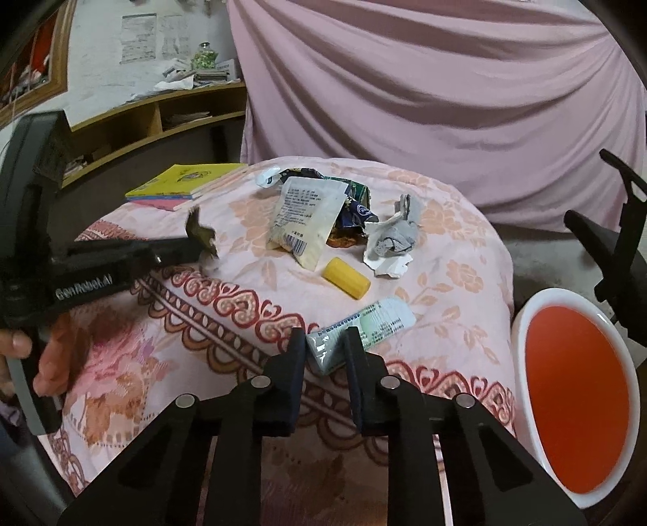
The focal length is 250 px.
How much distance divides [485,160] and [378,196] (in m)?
0.766

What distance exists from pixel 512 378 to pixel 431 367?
69mm

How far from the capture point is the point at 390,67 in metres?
0.638

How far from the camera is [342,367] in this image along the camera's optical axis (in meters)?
0.119

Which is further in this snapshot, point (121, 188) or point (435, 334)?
point (121, 188)

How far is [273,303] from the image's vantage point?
147 millimetres

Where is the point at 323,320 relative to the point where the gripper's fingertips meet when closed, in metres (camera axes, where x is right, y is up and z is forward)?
(0.000, 0.008, 0.010)

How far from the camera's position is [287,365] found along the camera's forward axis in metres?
0.088

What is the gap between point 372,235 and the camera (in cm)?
17.5

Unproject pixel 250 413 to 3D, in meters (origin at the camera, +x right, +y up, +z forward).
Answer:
(-0.020, -0.042, 0.061)

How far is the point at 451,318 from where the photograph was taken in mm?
139

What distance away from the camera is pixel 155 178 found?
1.271ft

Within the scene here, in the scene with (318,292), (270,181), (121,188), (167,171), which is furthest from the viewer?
(121,188)

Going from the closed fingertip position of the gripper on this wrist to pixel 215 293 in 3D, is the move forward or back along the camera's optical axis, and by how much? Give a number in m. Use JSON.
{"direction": "forward", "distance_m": 0.024}

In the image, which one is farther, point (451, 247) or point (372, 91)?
point (372, 91)

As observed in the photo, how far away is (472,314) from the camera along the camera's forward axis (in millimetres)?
142

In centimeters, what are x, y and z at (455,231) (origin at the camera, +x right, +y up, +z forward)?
(13.1, 3.7, 21.5)

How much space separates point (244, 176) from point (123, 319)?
9.78 inches

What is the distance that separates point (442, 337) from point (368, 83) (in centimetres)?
92.6

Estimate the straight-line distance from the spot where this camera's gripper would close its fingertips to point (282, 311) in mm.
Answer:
29

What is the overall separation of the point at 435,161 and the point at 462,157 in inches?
4.30

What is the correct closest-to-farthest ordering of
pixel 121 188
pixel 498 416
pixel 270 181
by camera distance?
pixel 498 416 → pixel 270 181 → pixel 121 188

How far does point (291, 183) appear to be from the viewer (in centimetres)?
19.8

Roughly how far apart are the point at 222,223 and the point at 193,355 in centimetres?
14.8

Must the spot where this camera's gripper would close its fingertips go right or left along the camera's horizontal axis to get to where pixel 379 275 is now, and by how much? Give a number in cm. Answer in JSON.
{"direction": "right", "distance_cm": 4.0}

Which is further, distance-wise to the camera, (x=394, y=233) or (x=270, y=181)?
(x=270, y=181)

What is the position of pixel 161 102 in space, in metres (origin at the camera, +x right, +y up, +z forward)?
(-0.555, 0.581, 0.585)
